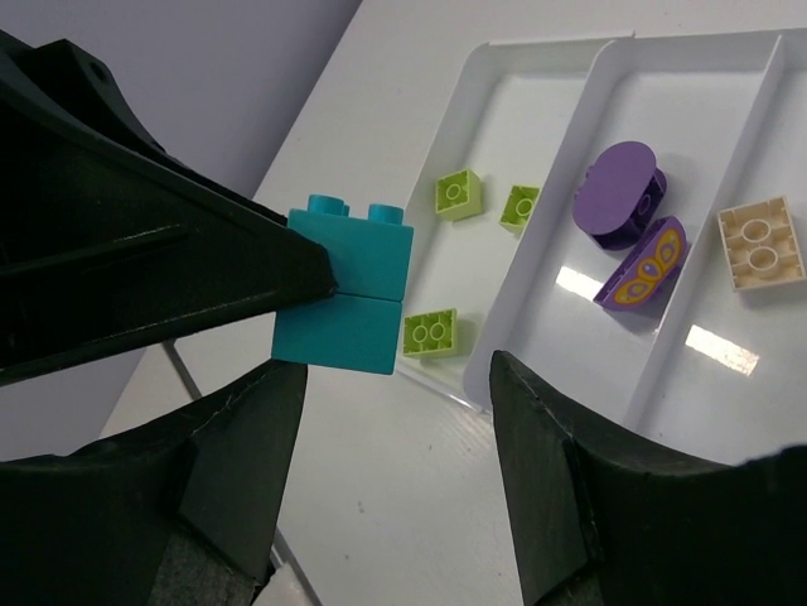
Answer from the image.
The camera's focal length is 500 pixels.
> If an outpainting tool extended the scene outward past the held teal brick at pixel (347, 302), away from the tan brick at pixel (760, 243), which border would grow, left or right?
left
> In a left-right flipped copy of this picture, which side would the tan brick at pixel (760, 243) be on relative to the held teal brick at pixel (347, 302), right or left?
left
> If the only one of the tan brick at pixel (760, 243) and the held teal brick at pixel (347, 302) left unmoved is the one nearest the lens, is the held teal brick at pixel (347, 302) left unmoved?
yes
